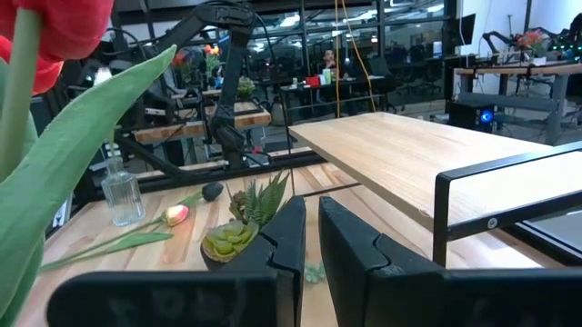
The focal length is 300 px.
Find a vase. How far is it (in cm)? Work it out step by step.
Location: (120, 186)
Endpoints: (111, 158), (131, 223)
Apparent size = √((131 - 111)² + (223 - 158)²) = 68 px
Physical size ≈ 13.2 cm
Depth = focal length × physical size / apparent size = 300 × 13.2 / 68 = 58.2 cm
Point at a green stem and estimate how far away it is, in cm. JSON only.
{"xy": [15, 136], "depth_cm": 7.4}
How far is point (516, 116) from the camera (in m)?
3.026
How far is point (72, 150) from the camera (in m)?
0.072
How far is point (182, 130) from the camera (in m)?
1.621
